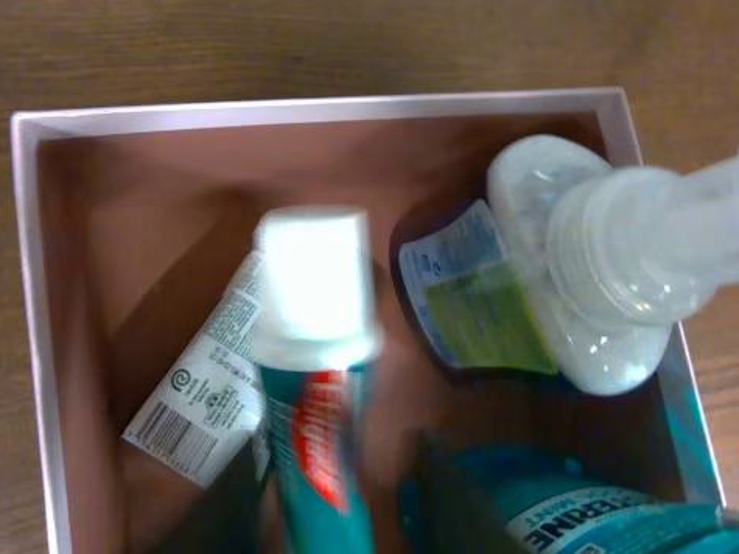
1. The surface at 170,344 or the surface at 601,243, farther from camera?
the surface at 170,344
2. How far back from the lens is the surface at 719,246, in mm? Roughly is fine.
~112 mm
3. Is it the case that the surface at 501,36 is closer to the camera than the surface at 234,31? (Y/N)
N
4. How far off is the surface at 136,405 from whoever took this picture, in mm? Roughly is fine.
~201 mm
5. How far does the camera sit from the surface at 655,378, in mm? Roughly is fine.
~181 mm
